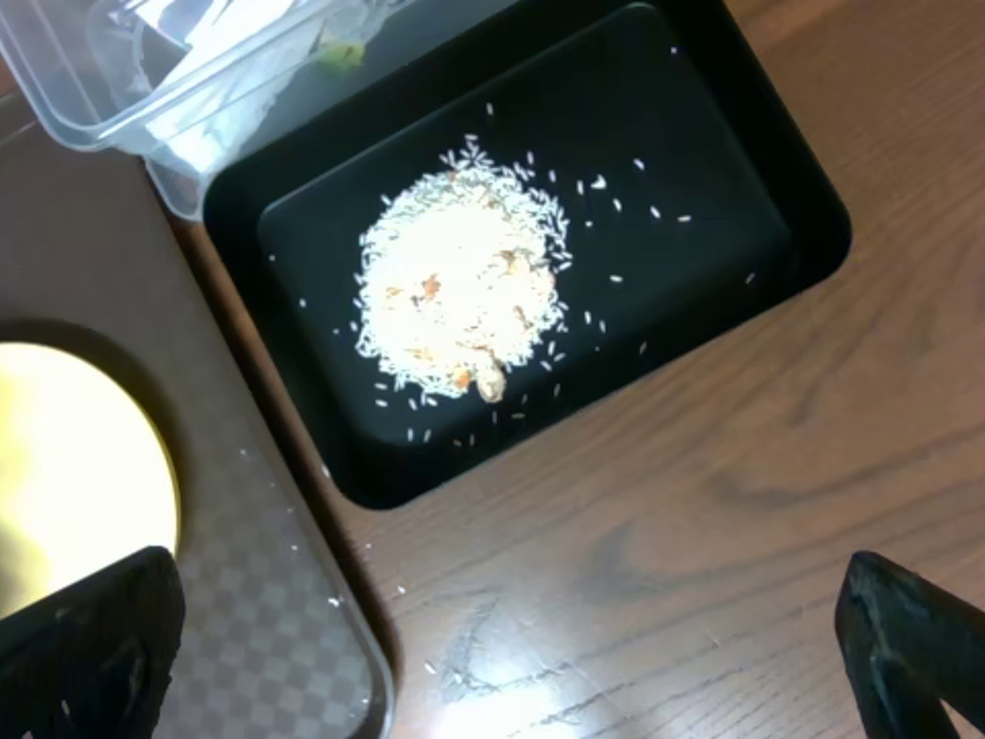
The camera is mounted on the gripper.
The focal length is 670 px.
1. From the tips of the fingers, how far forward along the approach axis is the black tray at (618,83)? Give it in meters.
0.31 meters forward.
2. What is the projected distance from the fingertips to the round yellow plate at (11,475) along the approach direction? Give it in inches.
The round yellow plate at (11,475) is 9 inches ahead.
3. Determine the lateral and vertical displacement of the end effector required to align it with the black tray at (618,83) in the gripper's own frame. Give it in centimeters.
To center the black tray at (618,83) on the tool axis, the gripper moves 6 centimeters to the right and 6 centimeters up.
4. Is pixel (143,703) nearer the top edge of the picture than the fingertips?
No.
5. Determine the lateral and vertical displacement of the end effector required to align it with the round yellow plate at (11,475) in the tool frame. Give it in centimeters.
The alignment correction needed for the round yellow plate at (11,475) in the end effector's frame is 27 centimeters to the left and 13 centimeters down.
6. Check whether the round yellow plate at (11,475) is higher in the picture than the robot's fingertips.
Yes.
